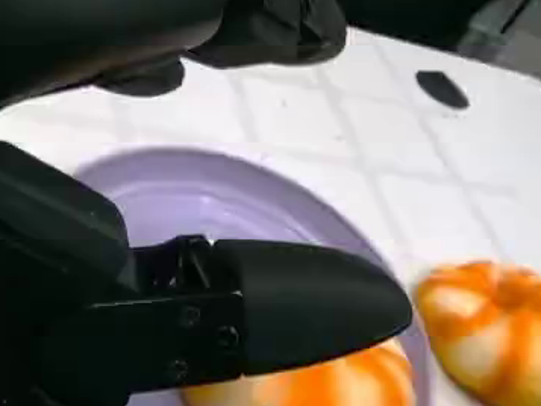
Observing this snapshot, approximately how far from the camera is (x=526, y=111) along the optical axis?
1.997 ft

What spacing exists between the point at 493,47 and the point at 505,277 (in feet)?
1.923

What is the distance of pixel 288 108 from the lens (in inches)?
16.99

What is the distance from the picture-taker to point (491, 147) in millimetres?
520

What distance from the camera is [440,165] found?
1.519ft

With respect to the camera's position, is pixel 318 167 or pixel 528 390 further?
pixel 318 167

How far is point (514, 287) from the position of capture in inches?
13.42

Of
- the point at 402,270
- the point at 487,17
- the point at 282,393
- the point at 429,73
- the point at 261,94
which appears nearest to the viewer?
the point at 282,393

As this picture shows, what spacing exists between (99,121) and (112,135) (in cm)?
1.3

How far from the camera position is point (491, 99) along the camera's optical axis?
59.4 cm

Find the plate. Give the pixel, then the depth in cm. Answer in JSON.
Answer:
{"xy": [196, 199], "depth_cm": 31.7}

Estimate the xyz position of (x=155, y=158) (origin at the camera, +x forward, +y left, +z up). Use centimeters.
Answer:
(30.3, 5.9, 2.3)

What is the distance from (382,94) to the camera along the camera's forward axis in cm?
50.6

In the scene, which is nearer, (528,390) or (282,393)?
(282,393)

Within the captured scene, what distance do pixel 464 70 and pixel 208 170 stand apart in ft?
1.279

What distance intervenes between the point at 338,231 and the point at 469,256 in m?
0.113

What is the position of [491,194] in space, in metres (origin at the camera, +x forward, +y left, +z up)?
(0.465, -0.168, 0.007)

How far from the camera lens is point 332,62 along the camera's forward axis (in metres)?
0.510
